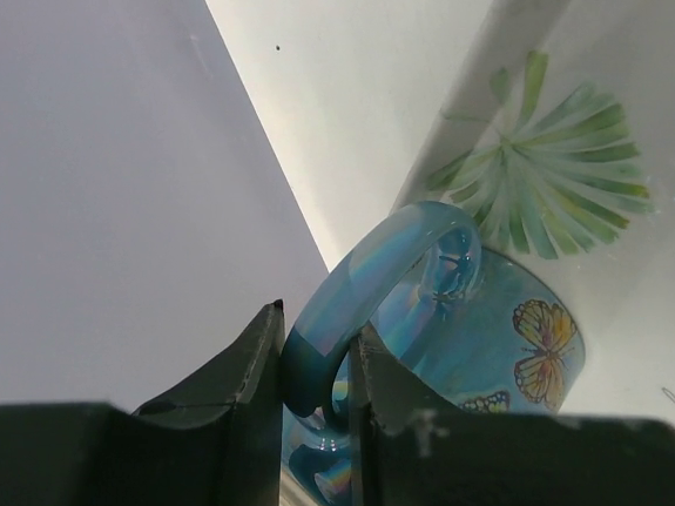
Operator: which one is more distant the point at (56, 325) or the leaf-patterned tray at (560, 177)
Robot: The point at (56, 325).
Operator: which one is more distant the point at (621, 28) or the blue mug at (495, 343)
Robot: The blue mug at (495, 343).
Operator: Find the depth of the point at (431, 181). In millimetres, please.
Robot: 174 mm.
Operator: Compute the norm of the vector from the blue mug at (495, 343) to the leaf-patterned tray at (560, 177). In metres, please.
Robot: 0.057 m.
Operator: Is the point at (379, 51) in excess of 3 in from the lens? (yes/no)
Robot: Yes.
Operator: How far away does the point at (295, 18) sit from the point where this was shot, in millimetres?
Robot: 178 mm.
